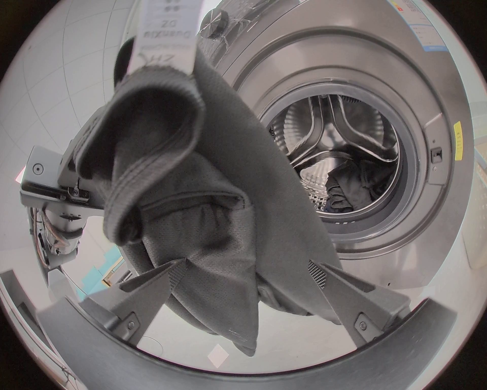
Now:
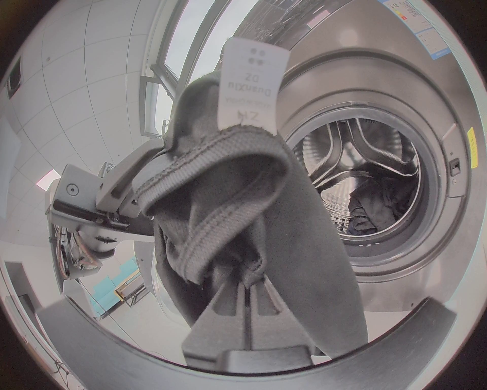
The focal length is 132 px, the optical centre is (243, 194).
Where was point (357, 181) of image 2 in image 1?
[336, 161]
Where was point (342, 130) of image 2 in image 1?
[324, 110]
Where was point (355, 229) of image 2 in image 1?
[332, 208]
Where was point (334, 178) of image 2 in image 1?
[313, 157]
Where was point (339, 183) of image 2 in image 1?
[318, 163]
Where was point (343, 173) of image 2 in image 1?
[323, 153]
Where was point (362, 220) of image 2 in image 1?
[339, 199]
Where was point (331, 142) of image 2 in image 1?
[313, 122]
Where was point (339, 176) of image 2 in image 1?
[318, 155]
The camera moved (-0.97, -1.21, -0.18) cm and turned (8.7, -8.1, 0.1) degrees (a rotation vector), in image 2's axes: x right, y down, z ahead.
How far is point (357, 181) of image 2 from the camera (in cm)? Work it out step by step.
Match in image 1: (336, 161)
Lens distortion: too large to triangulate
Depth ≈ 37.6 cm
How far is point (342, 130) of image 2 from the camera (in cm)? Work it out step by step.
Match in image 1: (324, 110)
Lens distortion: too large to triangulate
Depth ≈ 33.3 cm
